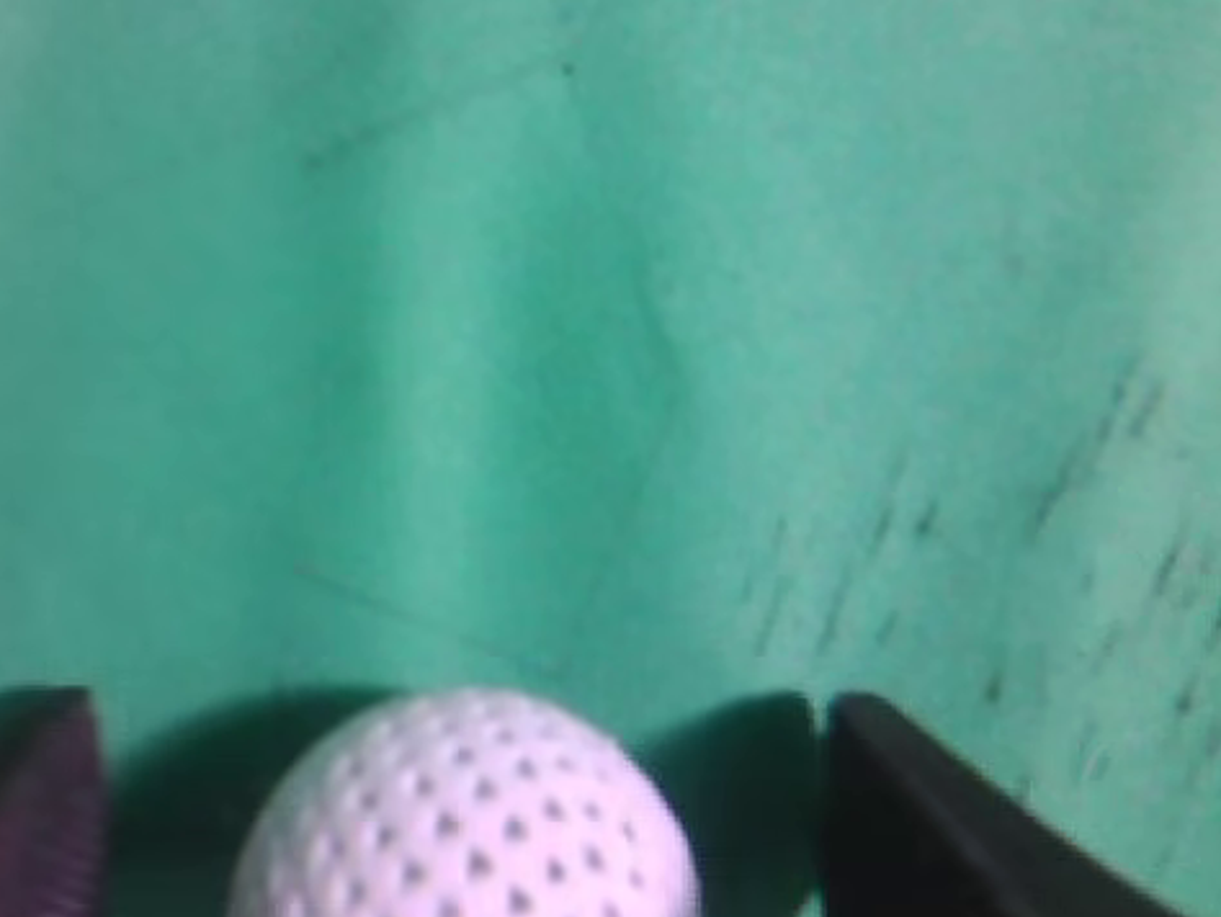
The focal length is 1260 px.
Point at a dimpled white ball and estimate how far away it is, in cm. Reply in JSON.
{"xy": [464, 884], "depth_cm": 9.6}
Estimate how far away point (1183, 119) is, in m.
0.133
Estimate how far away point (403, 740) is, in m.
0.104
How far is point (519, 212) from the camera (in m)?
0.132
